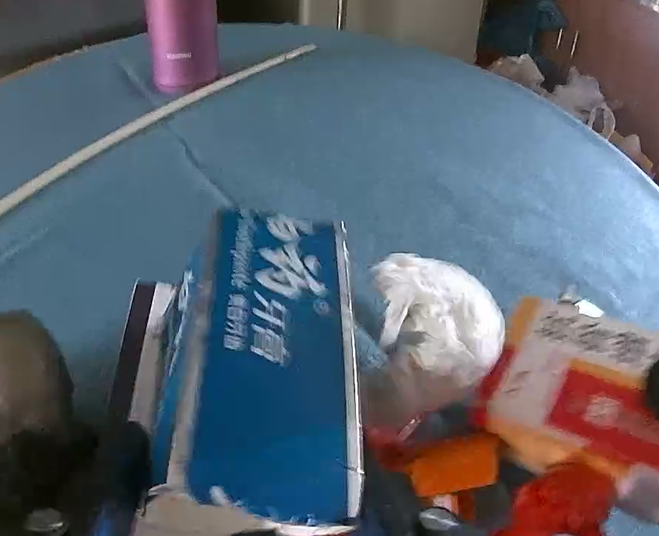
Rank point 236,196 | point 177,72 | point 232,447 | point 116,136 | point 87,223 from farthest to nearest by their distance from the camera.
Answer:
1. point 177,72
2. point 116,136
3. point 236,196
4. point 87,223
5. point 232,447

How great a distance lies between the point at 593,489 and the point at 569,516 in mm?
10

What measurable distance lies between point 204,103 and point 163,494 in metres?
0.342

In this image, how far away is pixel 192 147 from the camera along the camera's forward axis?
0.303m

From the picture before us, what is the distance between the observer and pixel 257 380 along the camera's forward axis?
103 mm

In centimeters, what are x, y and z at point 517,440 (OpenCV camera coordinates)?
(5.7, 4.7, 11.9)

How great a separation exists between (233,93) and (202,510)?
0.364 m

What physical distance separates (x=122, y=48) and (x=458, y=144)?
0.420 metres

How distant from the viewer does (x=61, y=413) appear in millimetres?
115

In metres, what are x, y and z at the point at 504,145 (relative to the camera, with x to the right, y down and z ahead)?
(0.155, -0.107, 0.370)

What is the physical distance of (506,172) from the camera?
1.089 feet

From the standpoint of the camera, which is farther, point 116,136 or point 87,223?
point 116,136

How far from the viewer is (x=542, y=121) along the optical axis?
437 mm

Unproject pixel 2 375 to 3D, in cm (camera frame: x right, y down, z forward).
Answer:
(-9.3, 3.0, 10.4)

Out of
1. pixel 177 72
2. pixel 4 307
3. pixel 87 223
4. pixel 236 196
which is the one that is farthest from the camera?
pixel 177 72

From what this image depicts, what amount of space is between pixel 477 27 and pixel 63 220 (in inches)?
43.28

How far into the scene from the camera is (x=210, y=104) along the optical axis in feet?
1.175

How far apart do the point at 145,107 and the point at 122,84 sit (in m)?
0.074

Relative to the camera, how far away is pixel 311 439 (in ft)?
0.318

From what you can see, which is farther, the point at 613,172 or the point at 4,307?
the point at 613,172

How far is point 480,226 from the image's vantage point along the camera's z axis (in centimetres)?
27.4

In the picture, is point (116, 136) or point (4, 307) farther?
point (116, 136)

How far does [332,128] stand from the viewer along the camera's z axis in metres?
0.344
